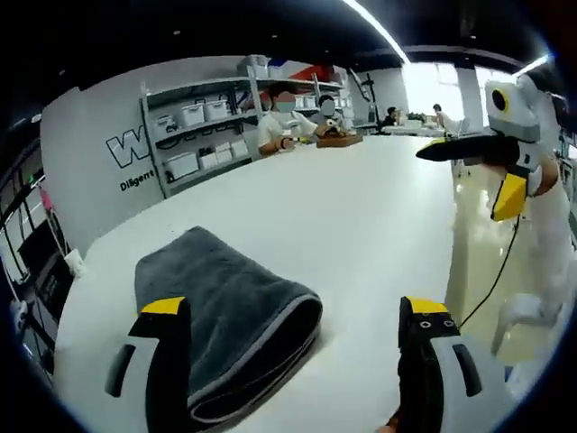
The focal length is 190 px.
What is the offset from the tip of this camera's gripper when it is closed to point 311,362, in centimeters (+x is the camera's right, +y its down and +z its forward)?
(2.0, 8.2, 1.3)

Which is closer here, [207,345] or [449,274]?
[207,345]

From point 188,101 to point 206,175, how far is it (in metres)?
1.201

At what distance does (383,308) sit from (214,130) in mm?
3106

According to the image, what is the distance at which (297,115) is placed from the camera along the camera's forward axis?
1599 mm

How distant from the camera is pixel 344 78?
4.267 meters

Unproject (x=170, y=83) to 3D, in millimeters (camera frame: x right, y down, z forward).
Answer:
(-1769, -1936, 1841)

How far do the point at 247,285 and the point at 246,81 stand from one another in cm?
296.4

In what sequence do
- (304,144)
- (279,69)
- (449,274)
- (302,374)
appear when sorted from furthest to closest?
(279,69) → (304,144) → (449,274) → (302,374)

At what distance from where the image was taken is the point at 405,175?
508 mm

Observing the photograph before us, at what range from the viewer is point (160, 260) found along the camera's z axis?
11.11 inches

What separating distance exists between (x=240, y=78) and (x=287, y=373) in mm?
2910

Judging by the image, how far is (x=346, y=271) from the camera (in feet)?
0.778

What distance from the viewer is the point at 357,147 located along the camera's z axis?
107.7cm

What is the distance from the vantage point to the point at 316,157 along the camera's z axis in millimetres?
980

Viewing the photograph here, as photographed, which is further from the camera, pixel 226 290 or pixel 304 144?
pixel 304 144

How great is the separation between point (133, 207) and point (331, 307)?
2763mm

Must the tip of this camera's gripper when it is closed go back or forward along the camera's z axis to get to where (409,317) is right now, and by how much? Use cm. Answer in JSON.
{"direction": "back", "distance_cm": 4.7}

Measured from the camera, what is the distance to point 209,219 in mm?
495

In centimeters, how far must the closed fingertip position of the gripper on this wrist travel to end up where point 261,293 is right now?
7.5

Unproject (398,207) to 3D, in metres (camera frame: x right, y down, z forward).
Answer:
(0.219, -0.018, 0.351)

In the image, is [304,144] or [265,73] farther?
[265,73]

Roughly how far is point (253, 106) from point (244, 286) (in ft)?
11.091

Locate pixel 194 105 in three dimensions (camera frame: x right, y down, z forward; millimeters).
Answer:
(-1123, -1265, 1709)

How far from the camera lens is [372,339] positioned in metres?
0.143

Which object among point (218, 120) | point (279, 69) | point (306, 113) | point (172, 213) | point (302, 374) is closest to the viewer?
point (302, 374)

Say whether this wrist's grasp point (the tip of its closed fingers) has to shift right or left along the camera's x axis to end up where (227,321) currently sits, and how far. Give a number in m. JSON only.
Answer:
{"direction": "left", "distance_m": 0.060}
